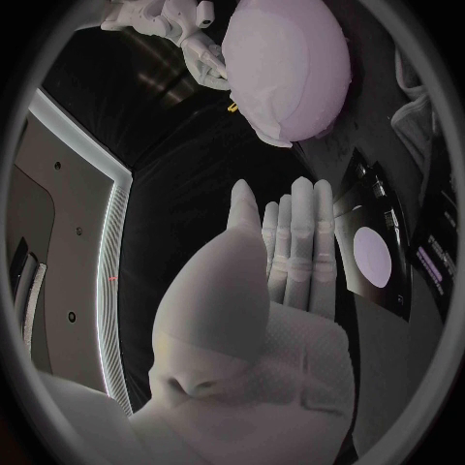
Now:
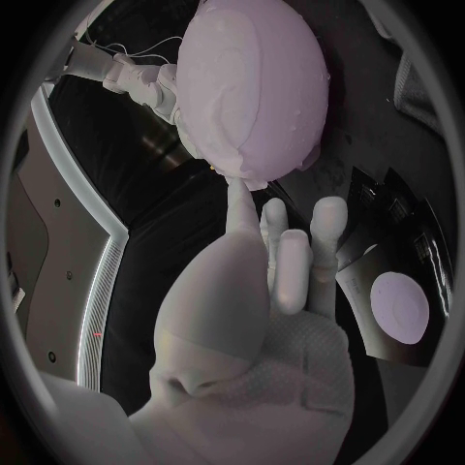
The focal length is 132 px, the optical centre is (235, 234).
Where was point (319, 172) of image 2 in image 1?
[329, 137]
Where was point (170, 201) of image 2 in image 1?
[174, 137]
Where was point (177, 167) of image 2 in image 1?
[180, 102]
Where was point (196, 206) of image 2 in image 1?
[202, 142]
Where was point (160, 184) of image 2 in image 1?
[162, 122]
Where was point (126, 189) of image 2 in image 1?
[126, 132]
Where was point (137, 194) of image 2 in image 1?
[138, 135]
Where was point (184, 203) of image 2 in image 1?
[190, 139]
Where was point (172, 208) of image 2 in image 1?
[177, 145]
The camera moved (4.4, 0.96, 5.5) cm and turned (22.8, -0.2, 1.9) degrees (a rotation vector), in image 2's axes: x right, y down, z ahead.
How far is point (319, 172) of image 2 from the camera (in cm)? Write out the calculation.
In image 1: (329, 137)
Lens distortion: too large to triangulate
Depth by eye ≈ 18.4 cm
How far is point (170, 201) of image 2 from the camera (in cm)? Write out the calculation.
In image 1: (174, 137)
Lens distortion: too large to triangulate
Depth by eye ≈ 116.2 cm
